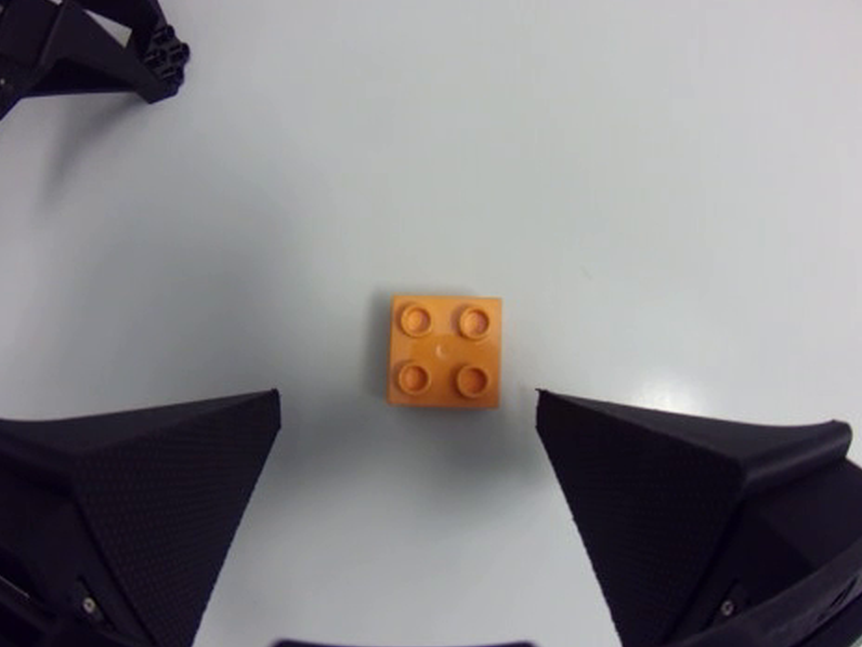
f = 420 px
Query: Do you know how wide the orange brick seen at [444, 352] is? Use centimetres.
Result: 3.1 centimetres
